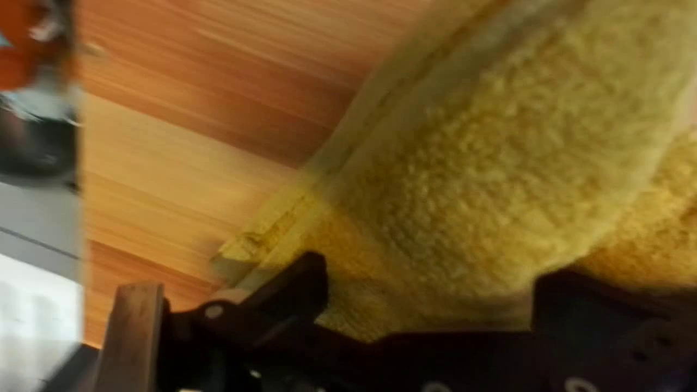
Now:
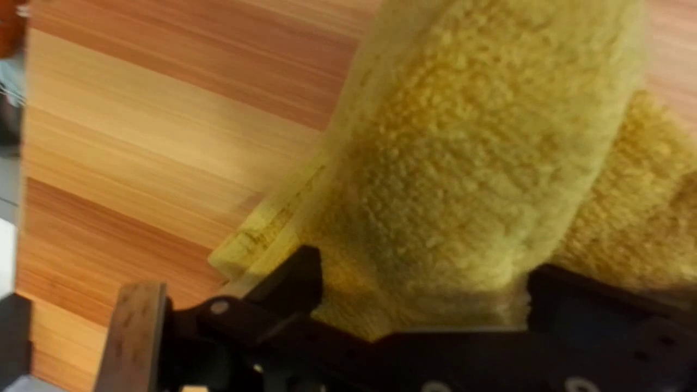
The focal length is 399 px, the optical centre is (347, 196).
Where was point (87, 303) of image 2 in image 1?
hidden
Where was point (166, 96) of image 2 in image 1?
[243, 176]
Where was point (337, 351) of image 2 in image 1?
on the gripper
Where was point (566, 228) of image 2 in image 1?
hidden
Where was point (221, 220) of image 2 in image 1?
hidden
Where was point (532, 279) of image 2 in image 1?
hidden
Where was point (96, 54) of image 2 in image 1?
[162, 130]
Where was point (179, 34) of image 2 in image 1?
[261, 118]
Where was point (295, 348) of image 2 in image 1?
on the gripper
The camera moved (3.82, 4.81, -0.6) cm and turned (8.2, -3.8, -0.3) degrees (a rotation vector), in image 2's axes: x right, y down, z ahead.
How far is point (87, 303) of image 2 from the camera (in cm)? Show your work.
Match in image 1: hidden, so can't triangulate
Depth ≈ 18.0 cm
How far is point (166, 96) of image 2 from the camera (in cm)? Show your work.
Match in image 1: (243, 176)
Lens distortion: small
Without the rotation = (243, 176) rotated by (-8.2, 3.8, 0.3) degrees = (271, 233)
Parallax in y = 233 - 96 = 137 px
Pixels from centre = 233 - 196 = 37 px
Depth = (focal length · move down - pixels from centre · move ahead) / parallax = (399 · 4.81 - 37 · (-0.6)) / 137 = (1919.19 - (-22.2)) / 137 = 1941.39 / 137 = 14.2 cm
